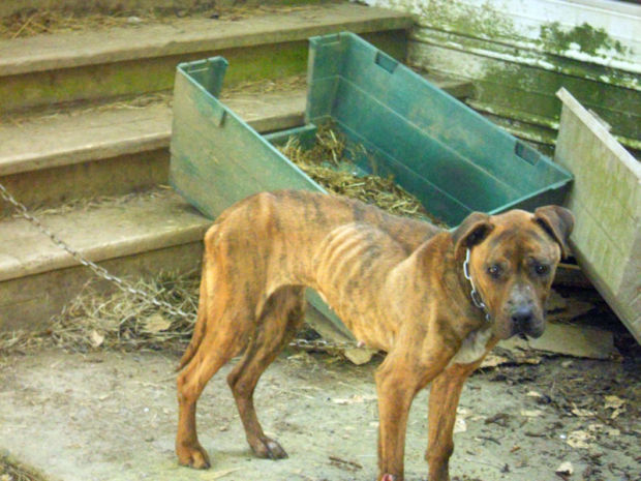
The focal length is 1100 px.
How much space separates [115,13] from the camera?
6930mm

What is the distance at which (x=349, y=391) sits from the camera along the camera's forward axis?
512cm

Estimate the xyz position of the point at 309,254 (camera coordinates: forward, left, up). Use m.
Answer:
(4.03, 0.04, -0.05)

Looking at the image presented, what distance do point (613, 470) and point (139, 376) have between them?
2.16 meters

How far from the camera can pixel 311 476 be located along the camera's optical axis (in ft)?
14.0

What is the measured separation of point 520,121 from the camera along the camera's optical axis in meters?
6.91

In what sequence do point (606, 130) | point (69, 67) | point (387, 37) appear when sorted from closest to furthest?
point (606, 130), point (69, 67), point (387, 37)

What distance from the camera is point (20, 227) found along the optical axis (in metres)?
5.56

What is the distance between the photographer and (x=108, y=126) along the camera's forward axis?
19.7 feet

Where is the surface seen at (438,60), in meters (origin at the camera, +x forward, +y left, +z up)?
(7.34, -0.79, 1.20)

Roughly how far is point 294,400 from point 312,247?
1.20 meters

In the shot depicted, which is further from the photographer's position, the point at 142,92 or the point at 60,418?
the point at 142,92

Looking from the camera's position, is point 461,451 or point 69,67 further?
point 69,67

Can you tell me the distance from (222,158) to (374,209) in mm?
1459

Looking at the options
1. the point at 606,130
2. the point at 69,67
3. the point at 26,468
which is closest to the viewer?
the point at 26,468

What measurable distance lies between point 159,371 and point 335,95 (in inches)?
81.9

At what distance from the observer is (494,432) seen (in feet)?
15.9

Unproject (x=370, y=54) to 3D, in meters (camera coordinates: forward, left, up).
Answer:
(6.17, -0.28, 1.04)

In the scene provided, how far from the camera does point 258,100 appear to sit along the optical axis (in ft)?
21.7

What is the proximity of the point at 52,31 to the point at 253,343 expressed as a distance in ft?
9.86

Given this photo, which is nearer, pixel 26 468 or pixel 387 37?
pixel 26 468

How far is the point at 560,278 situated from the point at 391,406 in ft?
8.68

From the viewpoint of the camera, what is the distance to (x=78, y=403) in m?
4.79
